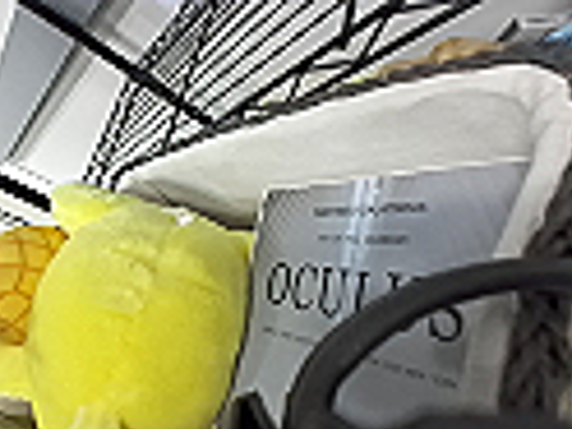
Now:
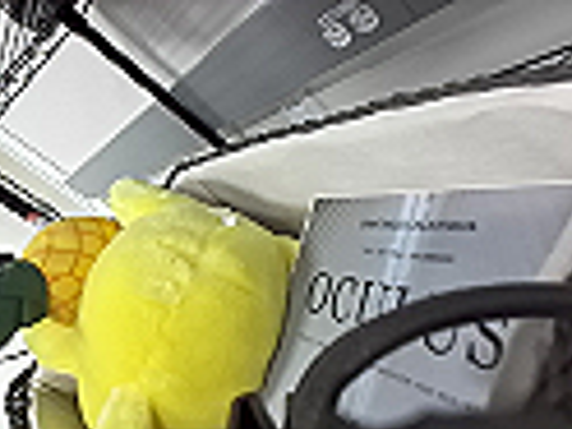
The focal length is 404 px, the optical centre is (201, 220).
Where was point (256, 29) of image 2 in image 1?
out of view
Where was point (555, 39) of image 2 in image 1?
out of view
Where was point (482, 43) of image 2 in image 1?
out of view
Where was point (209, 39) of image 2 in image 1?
out of view
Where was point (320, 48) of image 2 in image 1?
out of view
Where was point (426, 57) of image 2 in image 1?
out of view
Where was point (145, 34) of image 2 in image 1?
out of view
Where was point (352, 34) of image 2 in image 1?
out of view
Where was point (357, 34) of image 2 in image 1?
out of view
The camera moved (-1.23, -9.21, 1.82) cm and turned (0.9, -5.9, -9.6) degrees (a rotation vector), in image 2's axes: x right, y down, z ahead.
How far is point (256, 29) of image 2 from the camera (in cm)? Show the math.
Same point in image 1: out of view, so can't triangulate
Estimated depth ≈ 57.3 cm
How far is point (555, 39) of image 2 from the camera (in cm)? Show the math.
Same point in image 1: out of view, so can't triangulate
Estimated depth ≈ 43.8 cm
